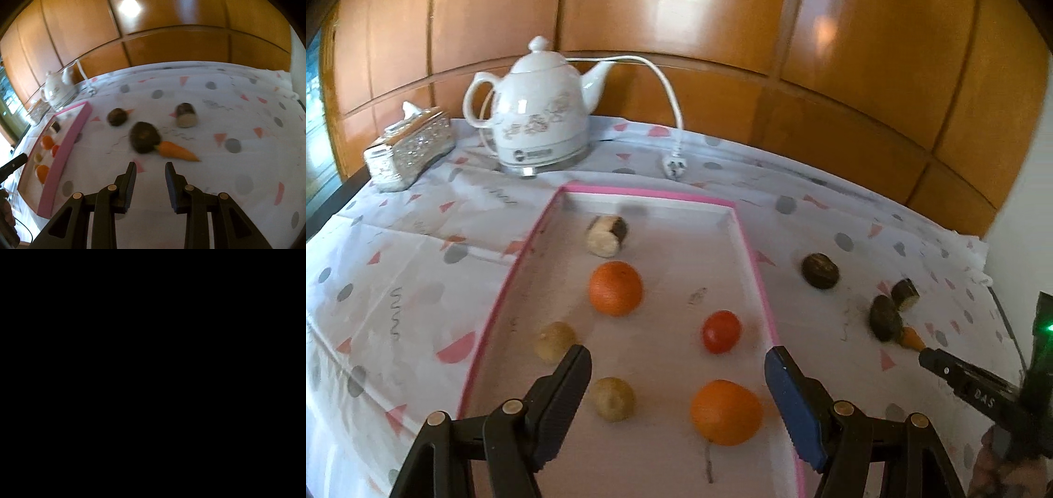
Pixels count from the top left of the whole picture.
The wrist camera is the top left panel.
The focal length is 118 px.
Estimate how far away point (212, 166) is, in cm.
13.5
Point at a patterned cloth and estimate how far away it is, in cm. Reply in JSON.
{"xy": [248, 134], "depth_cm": 14.8}
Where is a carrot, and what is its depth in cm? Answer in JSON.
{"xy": [176, 152], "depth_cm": 15.1}
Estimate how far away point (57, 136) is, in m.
0.26
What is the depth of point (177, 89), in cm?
26.7
